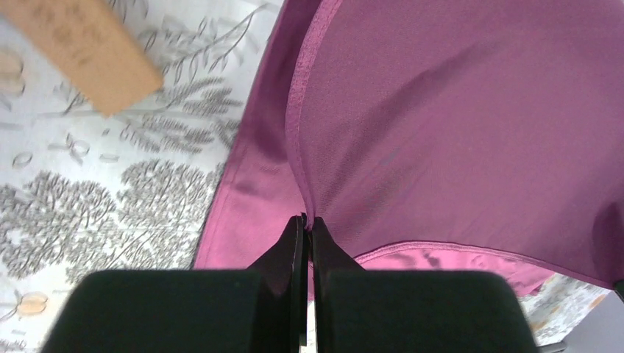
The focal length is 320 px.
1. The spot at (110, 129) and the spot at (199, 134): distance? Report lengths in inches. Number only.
1.4
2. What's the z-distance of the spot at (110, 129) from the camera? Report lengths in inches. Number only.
5.1
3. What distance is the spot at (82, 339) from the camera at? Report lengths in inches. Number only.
1.2
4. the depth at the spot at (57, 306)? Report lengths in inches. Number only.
6.4
